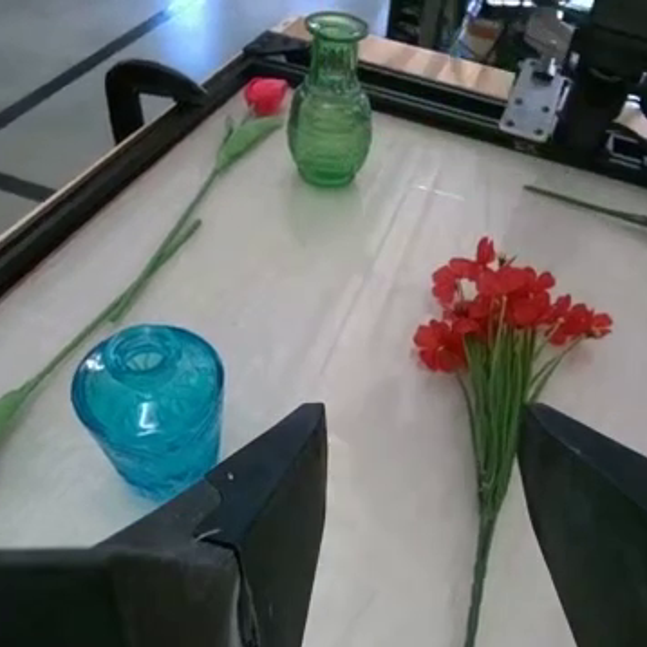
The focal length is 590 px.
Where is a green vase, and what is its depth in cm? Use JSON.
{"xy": [329, 125], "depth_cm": 48.1}
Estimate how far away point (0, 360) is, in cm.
36.5
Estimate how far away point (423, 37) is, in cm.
213.9
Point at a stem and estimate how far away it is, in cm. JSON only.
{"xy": [485, 521], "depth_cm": 33.1}
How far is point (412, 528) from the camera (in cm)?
32.6
